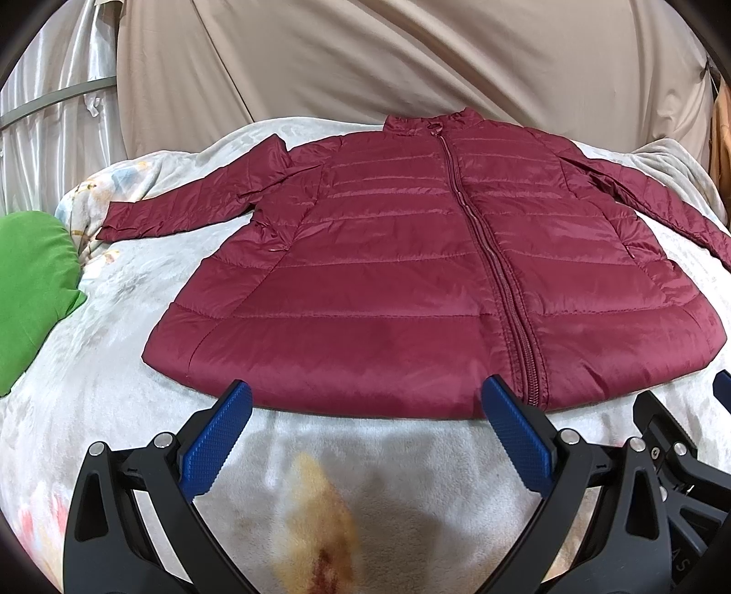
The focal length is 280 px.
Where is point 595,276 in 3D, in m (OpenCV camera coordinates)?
(0.184, -0.016, 0.164)

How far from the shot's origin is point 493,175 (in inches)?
12.32

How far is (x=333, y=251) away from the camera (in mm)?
228

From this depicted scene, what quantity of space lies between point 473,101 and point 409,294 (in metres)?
0.49

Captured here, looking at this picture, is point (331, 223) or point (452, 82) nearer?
point (331, 223)

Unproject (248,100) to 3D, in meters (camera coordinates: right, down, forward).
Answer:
(-0.252, -0.433, 0.468)

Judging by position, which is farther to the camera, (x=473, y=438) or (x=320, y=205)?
(x=320, y=205)

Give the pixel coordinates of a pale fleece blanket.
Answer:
(92, 389)

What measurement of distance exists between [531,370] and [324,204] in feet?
0.84

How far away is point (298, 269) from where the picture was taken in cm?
21.7

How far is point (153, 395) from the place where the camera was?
149 millimetres

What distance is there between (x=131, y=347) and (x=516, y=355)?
29.4cm

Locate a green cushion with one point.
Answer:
(32, 283)

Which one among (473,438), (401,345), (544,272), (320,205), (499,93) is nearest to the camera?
(473,438)

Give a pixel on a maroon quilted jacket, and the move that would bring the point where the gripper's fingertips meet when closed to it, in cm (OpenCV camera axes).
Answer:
(411, 274), offset (3.4, -5.0, 5.8)

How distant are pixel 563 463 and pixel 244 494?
135mm

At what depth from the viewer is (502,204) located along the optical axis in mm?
254

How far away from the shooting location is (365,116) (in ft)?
1.62

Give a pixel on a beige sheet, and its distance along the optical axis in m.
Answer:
[366, 69], 0.405 m

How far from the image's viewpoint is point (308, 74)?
424 millimetres

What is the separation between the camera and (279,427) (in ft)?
0.44
